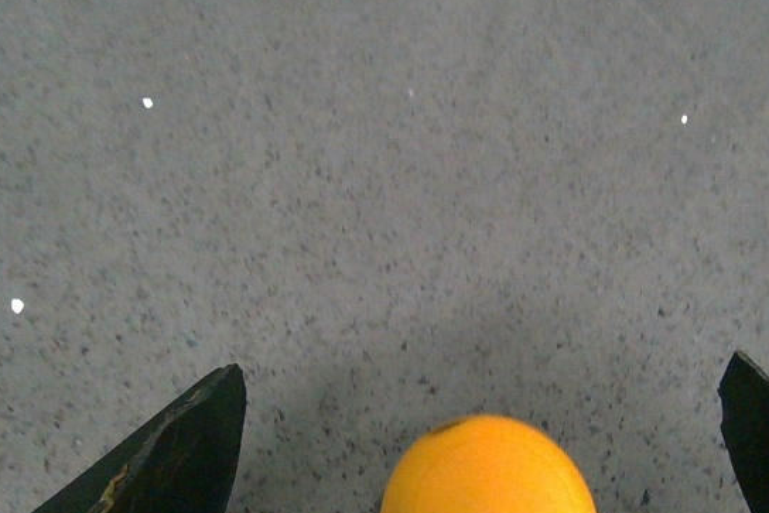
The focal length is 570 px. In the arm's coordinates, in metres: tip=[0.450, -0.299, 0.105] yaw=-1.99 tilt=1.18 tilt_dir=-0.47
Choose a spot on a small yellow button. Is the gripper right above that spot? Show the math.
Small yellow button: pixel (489, 502)
Spot straight below the gripper: (411, 495)
Gap right in the picture ≈ 0.003 m
Gap up in the picture ≈ -0.021 m
Picture right, in the arm's axes = (cos(yaw), sin(yaw)) = (cos(-1.99), sin(-1.99)) = (-0.407, -0.913)
Picture up, in the arm's axes = (-sin(yaw), cos(yaw)) = (0.913, -0.407)
Move = gap right × picture right + gap up × picture up = 0.003 × (-0.407, -0.913) + (-0.021) × (0.913, -0.407) = (-0.020, 0.006) m
Target = tip + move = (0.450, -0.299) + (-0.020, 0.006) = (0.430, -0.293) m
Distance to move = √((-0.020)² + 0.006²) = 0.021 m
Lined up (within 0.02 m)? 0.021 ≥ 0.02, so no
